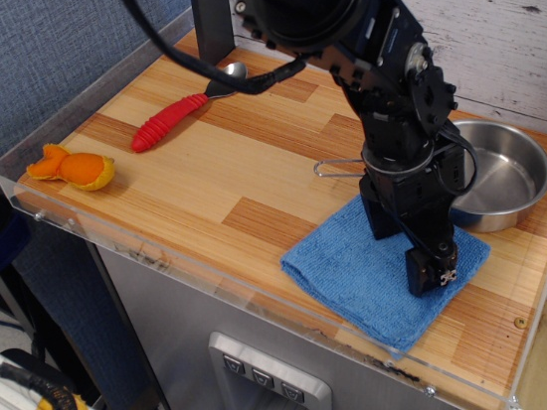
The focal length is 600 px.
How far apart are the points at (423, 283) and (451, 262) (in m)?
0.021
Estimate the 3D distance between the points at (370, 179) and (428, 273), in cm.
7.8
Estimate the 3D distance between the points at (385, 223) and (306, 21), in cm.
22.9
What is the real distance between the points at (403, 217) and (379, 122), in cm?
7.2
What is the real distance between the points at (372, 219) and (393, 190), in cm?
8.3
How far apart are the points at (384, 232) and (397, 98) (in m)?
0.143
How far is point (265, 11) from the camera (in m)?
0.231
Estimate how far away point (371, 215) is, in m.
0.417
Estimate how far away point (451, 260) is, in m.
0.362
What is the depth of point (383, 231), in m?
0.430
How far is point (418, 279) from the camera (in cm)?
36.3
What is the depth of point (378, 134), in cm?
32.3
